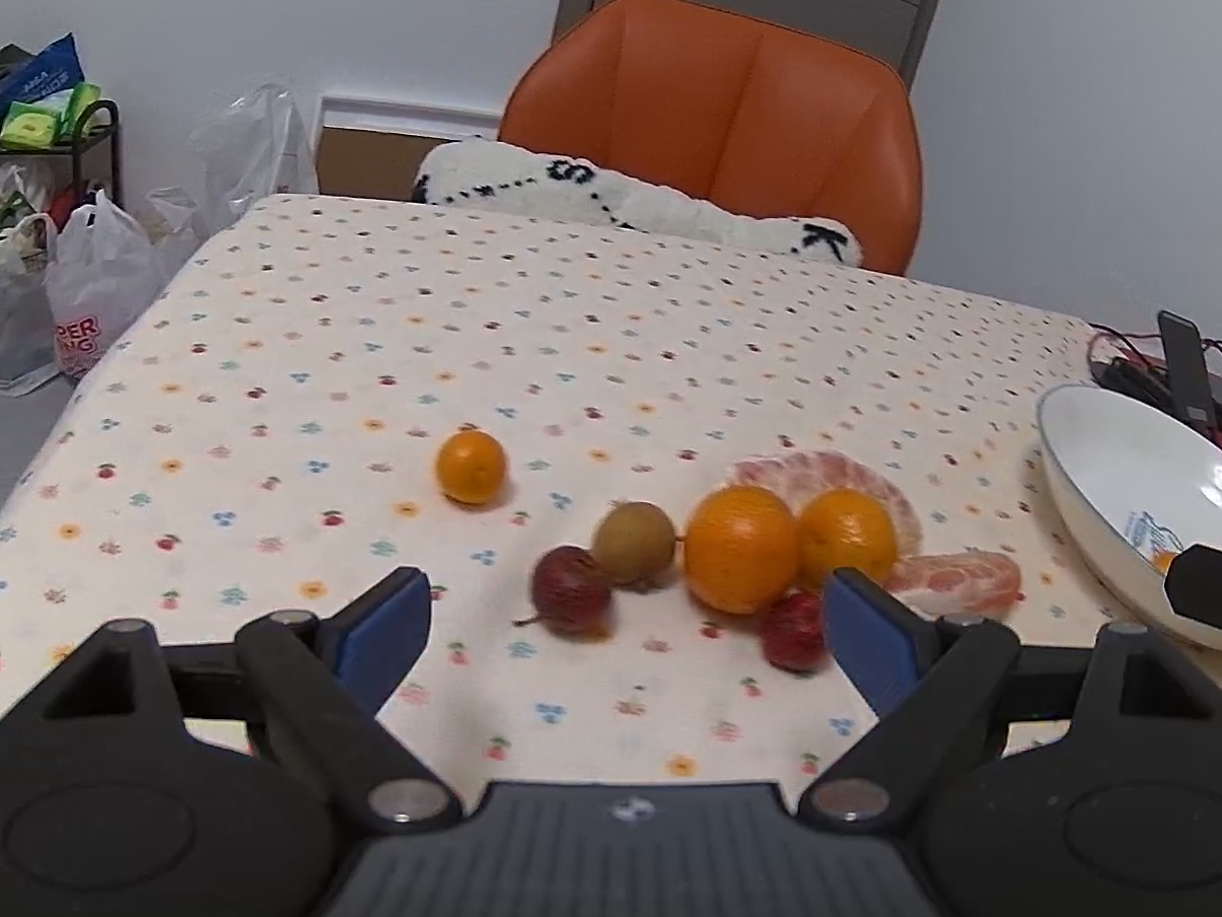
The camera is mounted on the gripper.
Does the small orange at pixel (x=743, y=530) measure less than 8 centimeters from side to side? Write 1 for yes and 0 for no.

1

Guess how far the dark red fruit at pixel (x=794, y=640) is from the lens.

I'd estimate 22.3 centimeters.

